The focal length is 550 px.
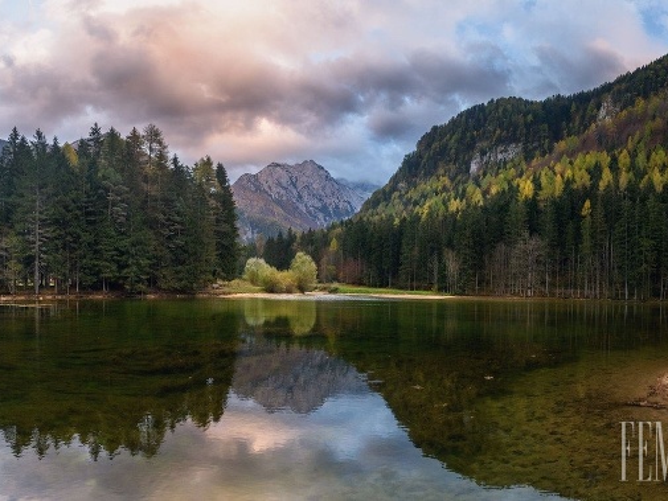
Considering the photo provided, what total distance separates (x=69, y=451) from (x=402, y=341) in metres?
25.6

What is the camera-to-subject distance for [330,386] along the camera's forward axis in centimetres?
2241

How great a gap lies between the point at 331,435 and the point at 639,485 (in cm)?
777

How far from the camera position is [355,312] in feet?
213

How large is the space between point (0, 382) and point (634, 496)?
21.7 meters

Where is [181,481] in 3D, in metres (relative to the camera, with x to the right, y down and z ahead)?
(-3.29, 5.01, 12.01)

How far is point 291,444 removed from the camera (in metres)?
14.9

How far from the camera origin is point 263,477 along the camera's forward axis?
1242cm

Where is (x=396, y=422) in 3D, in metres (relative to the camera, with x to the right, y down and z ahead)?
(1.91, 5.30, 16.99)

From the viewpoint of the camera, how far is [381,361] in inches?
1125

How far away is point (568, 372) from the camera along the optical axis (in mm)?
25430

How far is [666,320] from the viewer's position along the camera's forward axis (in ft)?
190

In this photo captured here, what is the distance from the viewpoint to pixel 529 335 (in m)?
41.8

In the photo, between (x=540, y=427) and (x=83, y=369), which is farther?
(x=83, y=369)

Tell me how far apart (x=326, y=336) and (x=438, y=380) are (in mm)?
16849

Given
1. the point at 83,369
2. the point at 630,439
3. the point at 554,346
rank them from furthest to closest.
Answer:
the point at 554,346, the point at 83,369, the point at 630,439

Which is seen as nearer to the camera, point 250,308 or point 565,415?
point 565,415

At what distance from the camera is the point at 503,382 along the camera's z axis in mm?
22726

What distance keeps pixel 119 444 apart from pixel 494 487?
9.32 metres

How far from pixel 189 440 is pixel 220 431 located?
1198 mm

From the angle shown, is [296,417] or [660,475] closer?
[660,475]

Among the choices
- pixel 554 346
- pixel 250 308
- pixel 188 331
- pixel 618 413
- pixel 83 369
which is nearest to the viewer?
pixel 618 413

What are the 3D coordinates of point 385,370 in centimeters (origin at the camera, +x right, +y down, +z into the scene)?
(242, 564, 2584)
